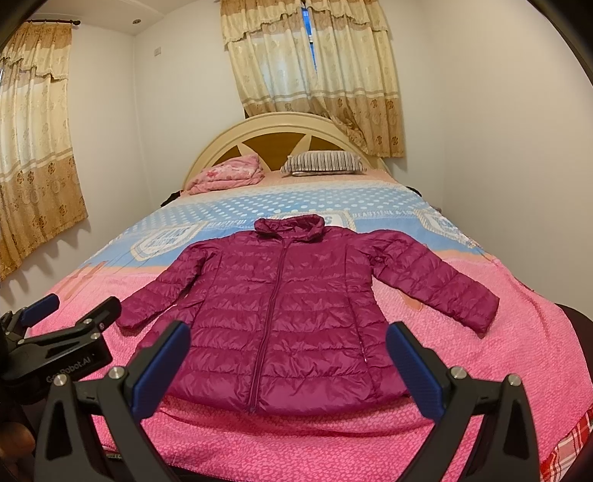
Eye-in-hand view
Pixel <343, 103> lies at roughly 175.1cm from the camera.
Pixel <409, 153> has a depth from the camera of 186.6cm.
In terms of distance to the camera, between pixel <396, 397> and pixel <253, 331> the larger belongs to pixel <253, 331>.
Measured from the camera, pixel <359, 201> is 103.0cm away.
